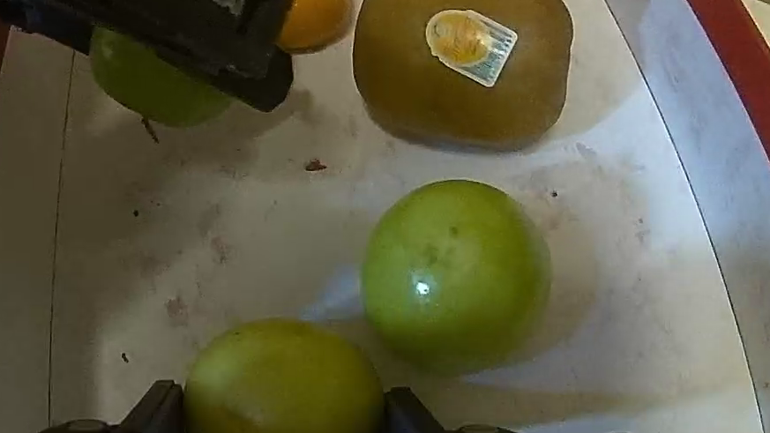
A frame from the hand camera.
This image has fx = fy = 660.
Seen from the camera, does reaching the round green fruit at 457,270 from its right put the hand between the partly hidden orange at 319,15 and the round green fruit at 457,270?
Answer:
no
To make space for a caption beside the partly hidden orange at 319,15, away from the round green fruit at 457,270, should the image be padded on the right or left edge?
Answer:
left
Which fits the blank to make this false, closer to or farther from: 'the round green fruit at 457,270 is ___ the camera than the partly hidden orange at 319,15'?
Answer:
farther from
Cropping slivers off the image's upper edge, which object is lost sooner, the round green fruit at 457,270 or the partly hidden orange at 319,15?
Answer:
the partly hidden orange
